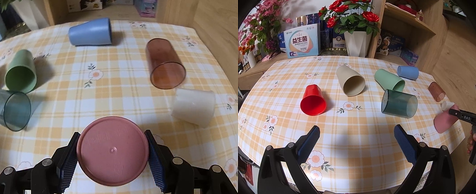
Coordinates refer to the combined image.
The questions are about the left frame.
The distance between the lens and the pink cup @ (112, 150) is 8.7 centimeters.
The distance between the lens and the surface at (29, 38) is 39.8 centimeters.
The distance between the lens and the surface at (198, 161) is 18.2 centimeters.
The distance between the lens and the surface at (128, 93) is 25.5 centimeters.
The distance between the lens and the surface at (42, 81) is 27.2 centimeters.
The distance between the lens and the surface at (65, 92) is 25.5 centimeters.
